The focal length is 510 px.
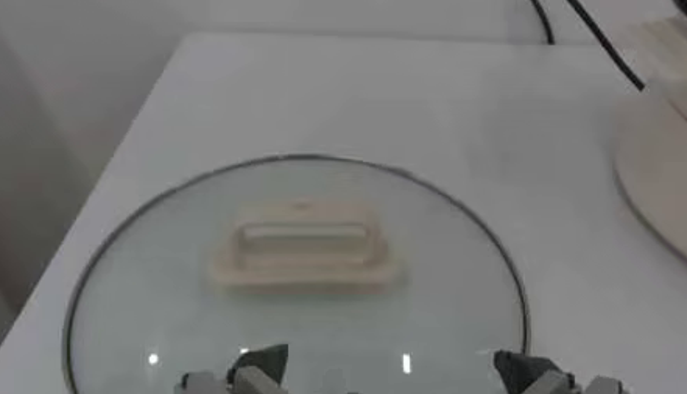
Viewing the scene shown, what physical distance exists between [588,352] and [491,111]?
0.956ft

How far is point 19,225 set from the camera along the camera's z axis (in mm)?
831

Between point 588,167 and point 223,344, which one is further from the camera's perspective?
point 588,167

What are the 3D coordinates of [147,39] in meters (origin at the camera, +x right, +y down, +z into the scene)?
(-0.241, -0.192, 0.655)

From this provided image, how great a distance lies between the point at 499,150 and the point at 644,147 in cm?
12.2

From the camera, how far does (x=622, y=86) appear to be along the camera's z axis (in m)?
0.587

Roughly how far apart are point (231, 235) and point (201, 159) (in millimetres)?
165

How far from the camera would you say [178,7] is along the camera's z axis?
2.076 ft

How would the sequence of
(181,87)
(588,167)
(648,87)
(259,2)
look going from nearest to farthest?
1. (648,87)
2. (588,167)
3. (181,87)
4. (259,2)

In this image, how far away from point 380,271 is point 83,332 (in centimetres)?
17.9

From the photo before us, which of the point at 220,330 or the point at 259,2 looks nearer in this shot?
the point at 220,330

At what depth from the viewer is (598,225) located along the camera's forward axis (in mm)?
401

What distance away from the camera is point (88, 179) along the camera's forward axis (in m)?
0.779

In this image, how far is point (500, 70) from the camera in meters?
0.603

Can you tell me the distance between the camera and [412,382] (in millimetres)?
284

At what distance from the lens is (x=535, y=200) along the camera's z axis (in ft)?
1.389

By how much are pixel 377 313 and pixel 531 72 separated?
1.360ft

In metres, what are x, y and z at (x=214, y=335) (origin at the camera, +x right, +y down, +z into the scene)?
(-0.076, 0.082, 0.301)

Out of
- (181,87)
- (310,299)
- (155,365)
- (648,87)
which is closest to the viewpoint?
(155,365)

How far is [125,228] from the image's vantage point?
0.372m

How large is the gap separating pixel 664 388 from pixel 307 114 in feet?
1.224

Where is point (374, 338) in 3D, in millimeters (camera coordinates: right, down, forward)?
(19, 86, 304)
